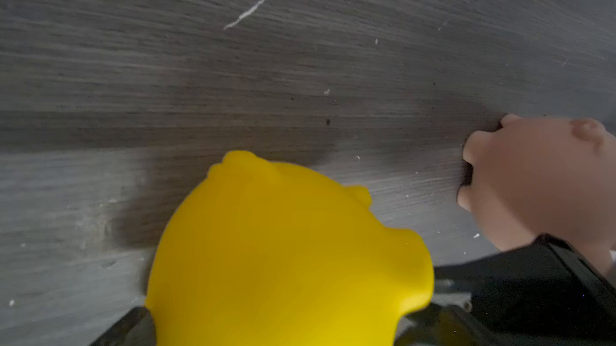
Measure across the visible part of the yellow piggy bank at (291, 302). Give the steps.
True size ≈ 8.3 cm
Endpoints: (148, 287), (403, 314)
Size in pixels = √((403 - 148)² + (314 - 287)²) = 256 px
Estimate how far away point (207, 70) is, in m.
0.138
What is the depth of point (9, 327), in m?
0.133
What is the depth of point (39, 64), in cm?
10.9
